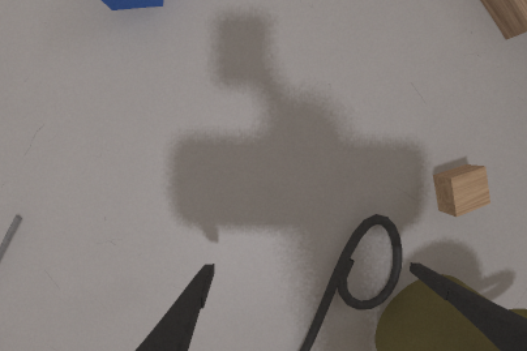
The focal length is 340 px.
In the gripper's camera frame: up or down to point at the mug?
Down
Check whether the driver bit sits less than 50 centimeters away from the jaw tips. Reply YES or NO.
YES
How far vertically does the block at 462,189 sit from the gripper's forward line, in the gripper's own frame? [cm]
Up 3.7 centimeters
